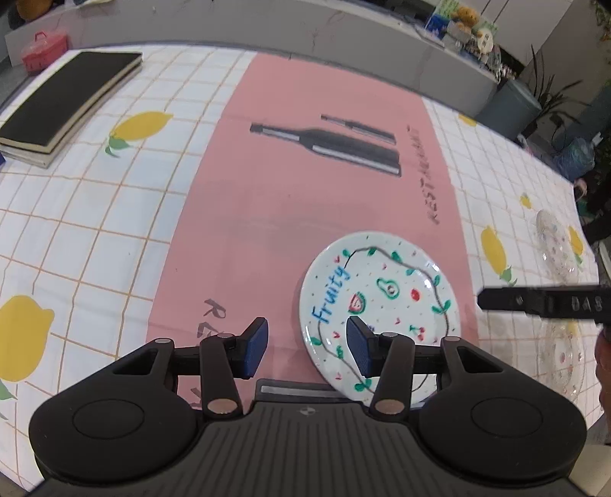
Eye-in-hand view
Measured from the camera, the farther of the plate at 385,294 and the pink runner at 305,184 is the pink runner.
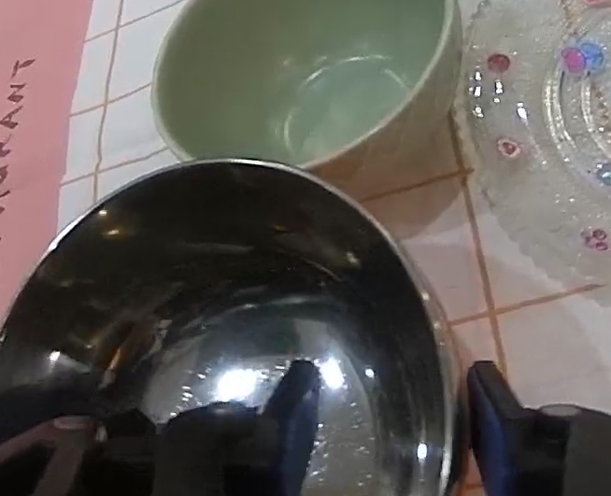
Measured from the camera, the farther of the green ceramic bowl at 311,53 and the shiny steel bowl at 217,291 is the green ceramic bowl.
